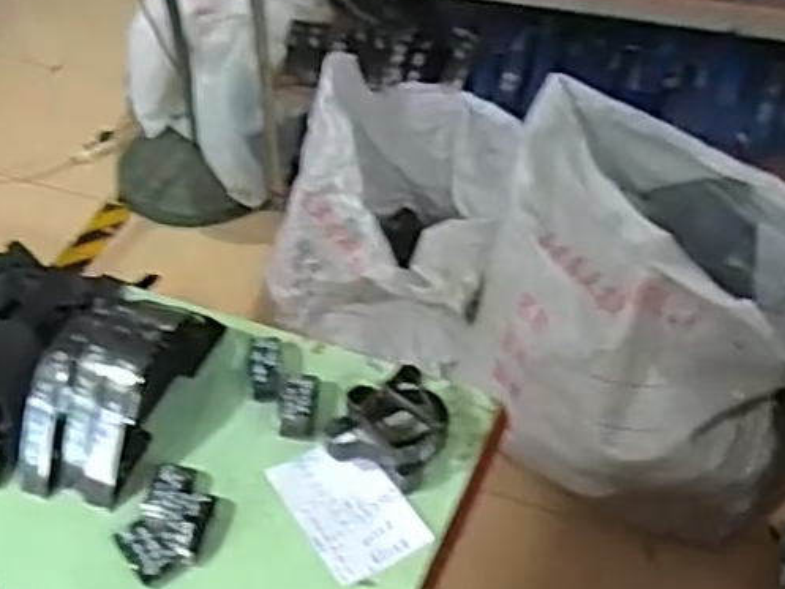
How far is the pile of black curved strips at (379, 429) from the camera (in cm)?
94.6
